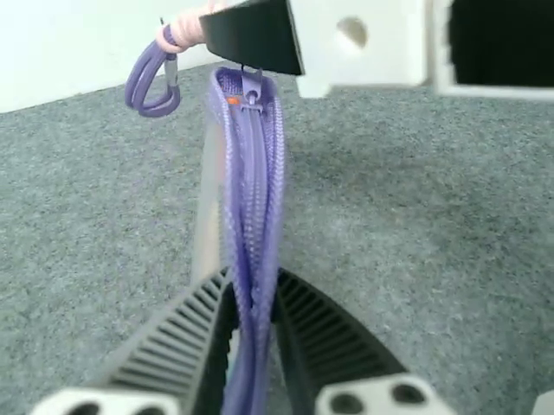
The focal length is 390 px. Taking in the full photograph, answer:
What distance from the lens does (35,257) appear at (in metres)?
0.30

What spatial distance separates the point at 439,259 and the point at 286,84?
0.711 ft

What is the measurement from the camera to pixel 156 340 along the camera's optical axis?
0.09 meters

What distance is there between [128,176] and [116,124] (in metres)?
0.06

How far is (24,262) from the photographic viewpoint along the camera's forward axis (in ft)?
0.97

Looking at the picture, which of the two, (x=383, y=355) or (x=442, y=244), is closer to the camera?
(x=383, y=355)

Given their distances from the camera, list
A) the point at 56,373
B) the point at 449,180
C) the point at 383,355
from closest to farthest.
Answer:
the point at 383,355, the point at 56,373, the point at 449,180

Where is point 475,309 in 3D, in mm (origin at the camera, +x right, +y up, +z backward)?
(154, -79, -295)

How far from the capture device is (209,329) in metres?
0.10

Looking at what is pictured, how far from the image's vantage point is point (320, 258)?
0.31 metres

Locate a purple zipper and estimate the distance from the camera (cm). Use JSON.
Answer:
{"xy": [253, 191], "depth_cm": 11.9}

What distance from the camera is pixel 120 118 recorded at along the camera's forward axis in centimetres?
36.3

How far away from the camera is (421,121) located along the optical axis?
385 millimetres

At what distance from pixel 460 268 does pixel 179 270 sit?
222mm

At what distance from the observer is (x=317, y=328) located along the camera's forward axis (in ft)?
0.31

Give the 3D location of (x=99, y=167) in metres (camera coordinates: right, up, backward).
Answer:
(-0.148, 0.032, -0.341)

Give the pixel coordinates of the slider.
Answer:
(252, 86)

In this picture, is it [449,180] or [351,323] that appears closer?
[351,323]

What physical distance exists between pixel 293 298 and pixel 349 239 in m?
0.22
